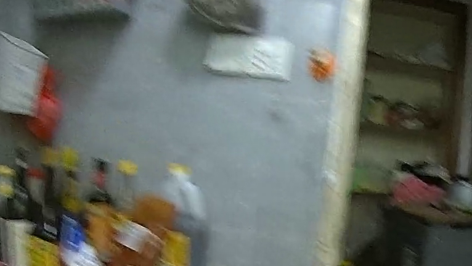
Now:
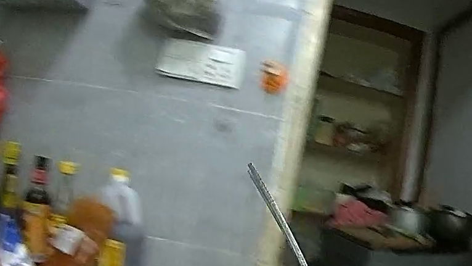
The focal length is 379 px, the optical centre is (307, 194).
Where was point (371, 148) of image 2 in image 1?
[425, 124]
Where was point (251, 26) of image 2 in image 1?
[293, 17]
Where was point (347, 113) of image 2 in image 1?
[399, 91]
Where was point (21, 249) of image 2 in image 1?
[87, 248]
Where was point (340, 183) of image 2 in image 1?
[398, 161]
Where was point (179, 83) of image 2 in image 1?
[229, 78]
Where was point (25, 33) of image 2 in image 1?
[71, 44]
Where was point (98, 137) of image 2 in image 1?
[154, 136]
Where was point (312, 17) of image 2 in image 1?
[353, 2]
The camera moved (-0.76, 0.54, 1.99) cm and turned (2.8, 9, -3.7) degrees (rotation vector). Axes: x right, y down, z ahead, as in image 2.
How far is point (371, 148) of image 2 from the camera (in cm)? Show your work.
Same point in image 1: (425, 124)
Lens distortion: too large to triangulate
Depth ≈ 219.2 cm
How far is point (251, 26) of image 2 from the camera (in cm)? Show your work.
Same point in image 1: (293, 17)
Lens distortion: too large to triangulate
Depth ≈ 76.8 cm
